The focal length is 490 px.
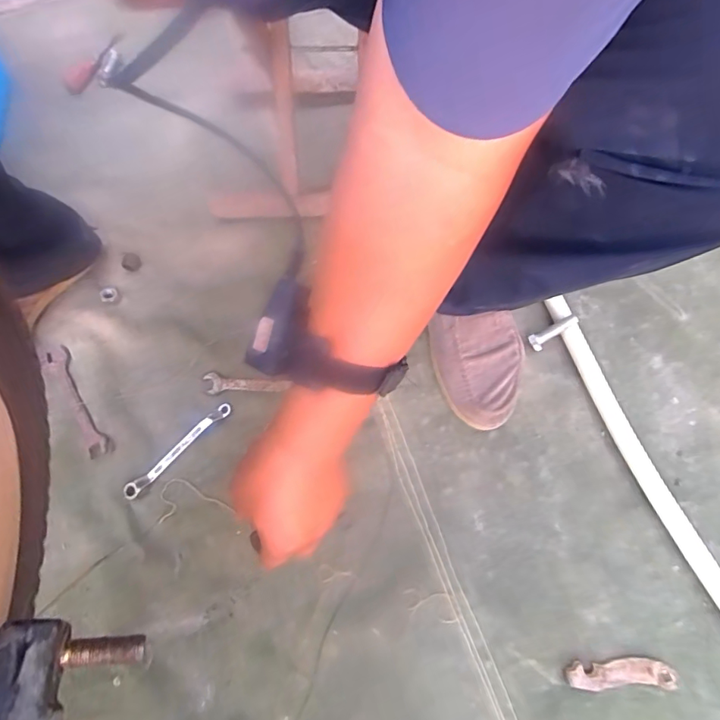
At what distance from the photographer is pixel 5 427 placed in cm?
30.2

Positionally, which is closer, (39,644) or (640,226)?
(39,644)

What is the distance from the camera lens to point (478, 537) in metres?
0.497

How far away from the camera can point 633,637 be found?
455 millimetres

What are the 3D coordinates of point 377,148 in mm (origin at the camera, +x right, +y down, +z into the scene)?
(8, -105, 242)

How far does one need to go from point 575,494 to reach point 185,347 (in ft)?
1.534

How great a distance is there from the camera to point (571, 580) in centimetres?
47.9

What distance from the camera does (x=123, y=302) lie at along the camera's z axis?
1.985 ft

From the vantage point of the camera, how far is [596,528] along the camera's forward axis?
49.5 cm

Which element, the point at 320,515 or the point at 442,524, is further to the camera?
the point at 442,524

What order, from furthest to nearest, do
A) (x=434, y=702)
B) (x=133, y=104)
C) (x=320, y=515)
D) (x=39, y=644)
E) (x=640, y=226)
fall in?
(x=133, y=104) > (x=434, y=702) > (x=320, y=515) > (x=640, y=226) > (x=39, y=644)

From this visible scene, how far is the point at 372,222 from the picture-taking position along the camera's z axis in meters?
0.257

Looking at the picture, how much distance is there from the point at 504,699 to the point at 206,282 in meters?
0.549

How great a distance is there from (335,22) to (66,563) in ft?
2.683

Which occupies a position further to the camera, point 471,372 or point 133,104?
point 133,104

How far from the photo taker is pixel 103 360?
1.880ft

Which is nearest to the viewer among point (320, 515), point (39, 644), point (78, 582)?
point (39, 644)

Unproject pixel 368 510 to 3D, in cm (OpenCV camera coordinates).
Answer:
(0.9, 15.5, 50.3)

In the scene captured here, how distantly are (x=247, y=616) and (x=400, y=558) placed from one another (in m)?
0.160

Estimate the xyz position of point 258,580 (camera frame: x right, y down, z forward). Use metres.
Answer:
(-0.102, 0.222, 0.489)

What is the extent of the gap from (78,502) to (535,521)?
48.0cm

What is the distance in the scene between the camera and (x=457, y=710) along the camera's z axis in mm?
434

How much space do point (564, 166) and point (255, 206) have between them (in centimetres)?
45.6
